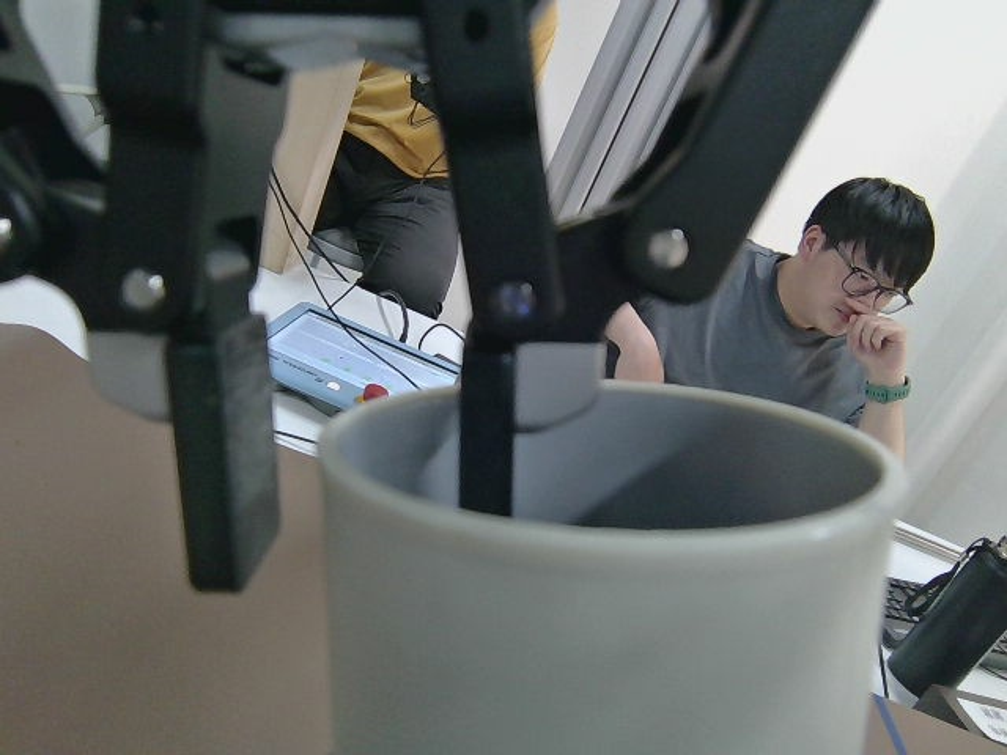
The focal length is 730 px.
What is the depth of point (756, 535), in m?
0.086
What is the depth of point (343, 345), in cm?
97.3
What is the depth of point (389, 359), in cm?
98.8
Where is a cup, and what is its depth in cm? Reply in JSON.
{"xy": [672, 596], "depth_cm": 8.4}
